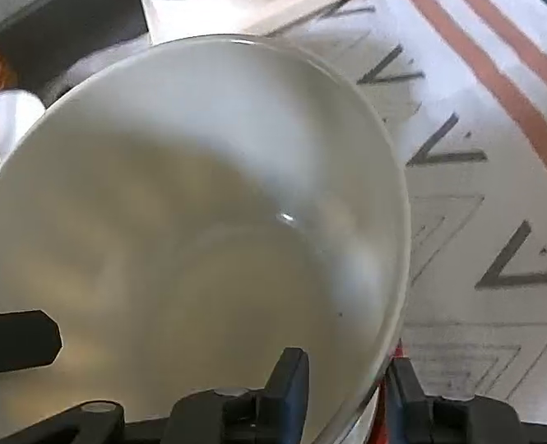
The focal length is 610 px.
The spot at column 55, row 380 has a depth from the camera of 18.8 cm.
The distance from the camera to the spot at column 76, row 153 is 19.9 cm.
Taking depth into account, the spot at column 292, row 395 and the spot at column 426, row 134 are 27.9 cm apart.
